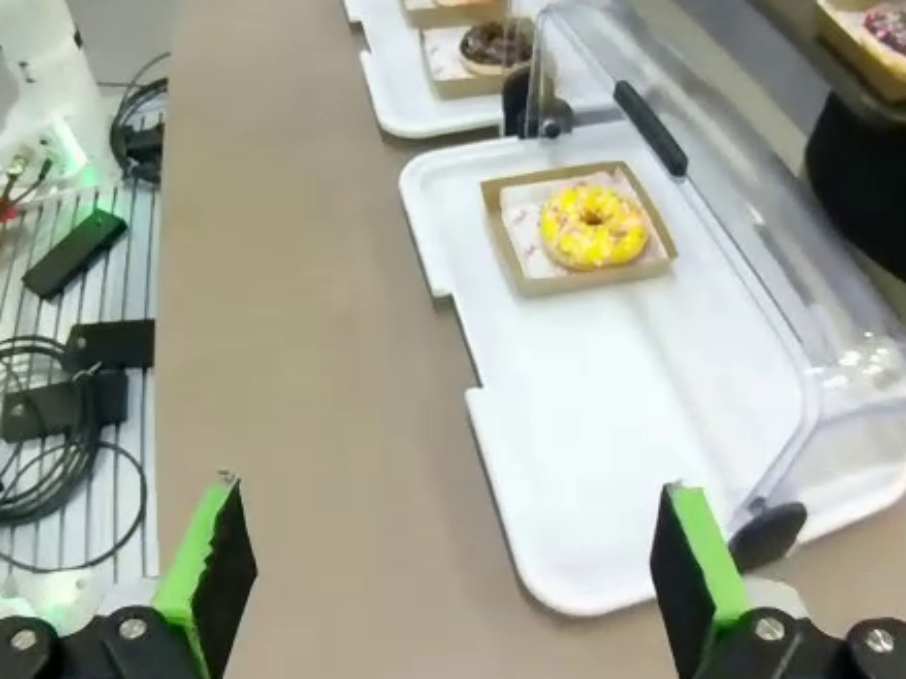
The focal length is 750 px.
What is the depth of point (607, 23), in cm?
56.4
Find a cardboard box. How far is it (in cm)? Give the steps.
Pixel: (655, 261)
Endpoints: (493, 241), (658, 214)
Apparent span = √((658 - 493)² + (241 - 214)²) = 167 px
Physical span ≈ 14.8 cm
Distance from the camera = focal length · physical span / apparent span = 750 · 14.8 / 167 = 66.5 cm
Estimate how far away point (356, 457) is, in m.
0.53
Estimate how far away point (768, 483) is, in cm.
38.3
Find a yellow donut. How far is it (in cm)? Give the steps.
Pixel: (591, 225)
Endpoints: (541, 227), (646, 227)
Apparent span = 646 - 541 = 105 px
Physical span ≈ 9.1 cm
Distance from the camera = focal length · physical span / apparent span = 750 · 9.1 / 105 = 65.0 cm
